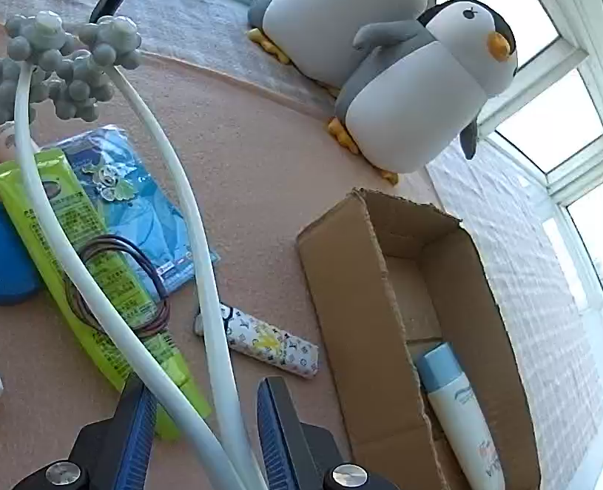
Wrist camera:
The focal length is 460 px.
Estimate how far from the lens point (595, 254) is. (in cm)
Somewhere near 140.5 cm.

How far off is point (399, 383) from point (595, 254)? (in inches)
That's roughly 61.0 in.

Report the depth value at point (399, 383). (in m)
Looks like 0.247 m.

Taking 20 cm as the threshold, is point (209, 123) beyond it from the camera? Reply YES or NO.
YES

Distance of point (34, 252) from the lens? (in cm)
17.4 cm from the camera.

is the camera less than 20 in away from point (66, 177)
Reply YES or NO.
YES

